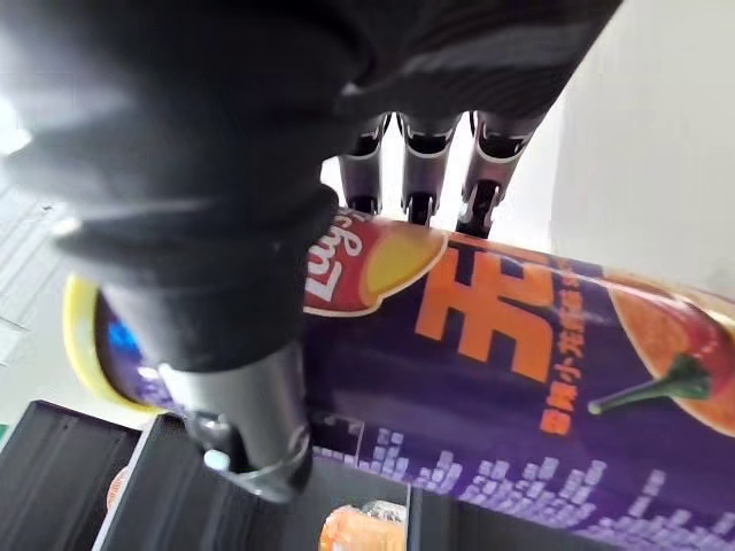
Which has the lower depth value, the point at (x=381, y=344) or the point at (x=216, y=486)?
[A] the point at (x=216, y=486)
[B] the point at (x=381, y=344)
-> [B]
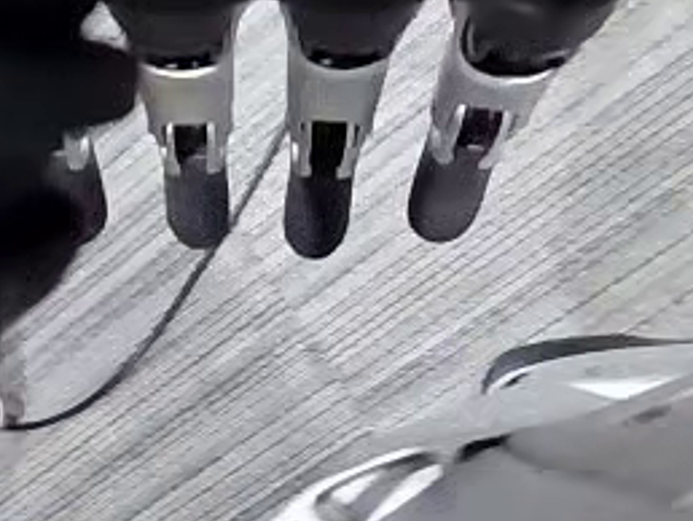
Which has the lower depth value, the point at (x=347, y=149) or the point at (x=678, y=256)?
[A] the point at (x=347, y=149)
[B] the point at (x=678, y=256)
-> [A]
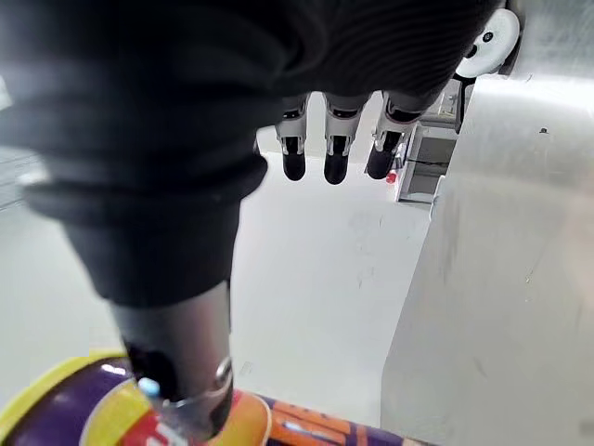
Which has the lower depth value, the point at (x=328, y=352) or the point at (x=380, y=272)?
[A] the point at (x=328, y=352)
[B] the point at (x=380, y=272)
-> [A]
